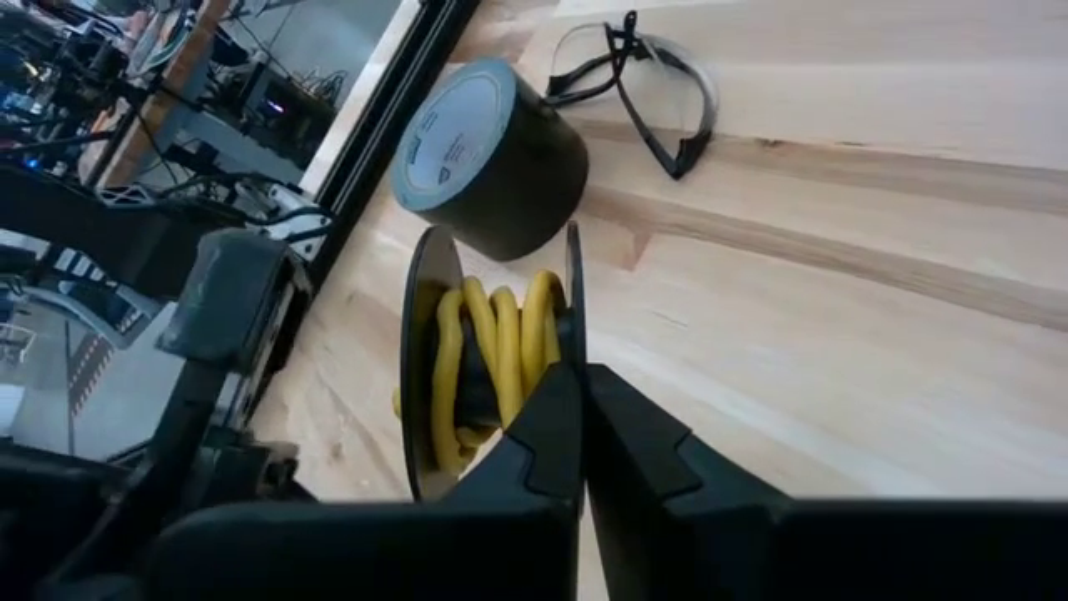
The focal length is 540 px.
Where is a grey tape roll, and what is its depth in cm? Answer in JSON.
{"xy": [491, 164], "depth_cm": 29.0}
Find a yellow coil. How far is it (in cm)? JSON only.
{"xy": [518, 341], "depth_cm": 11.3}
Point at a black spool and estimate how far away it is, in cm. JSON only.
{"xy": [436, 274], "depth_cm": 12.2}
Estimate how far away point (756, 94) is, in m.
0.284
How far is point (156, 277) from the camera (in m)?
0.407
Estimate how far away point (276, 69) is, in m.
2.214
